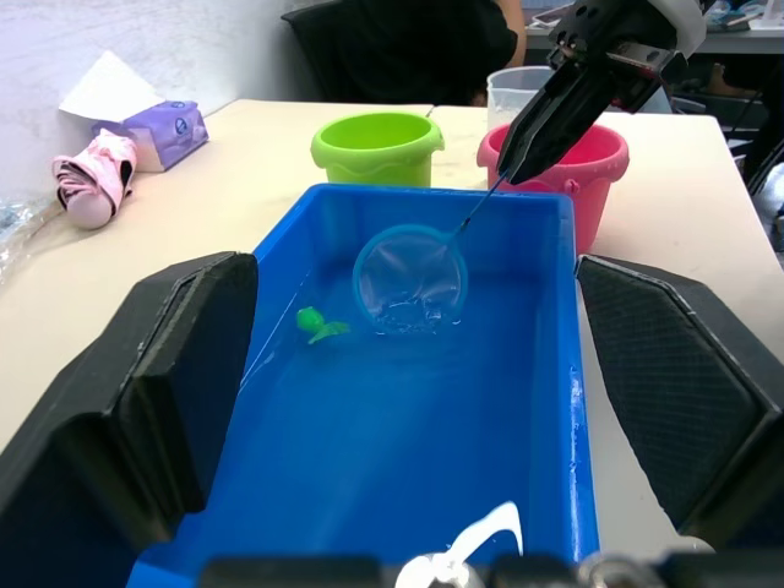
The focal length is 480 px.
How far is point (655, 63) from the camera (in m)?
0.221
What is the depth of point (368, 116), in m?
0.459
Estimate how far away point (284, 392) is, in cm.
27.7
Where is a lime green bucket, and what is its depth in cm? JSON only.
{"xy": [363, 158], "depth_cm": 37.3}
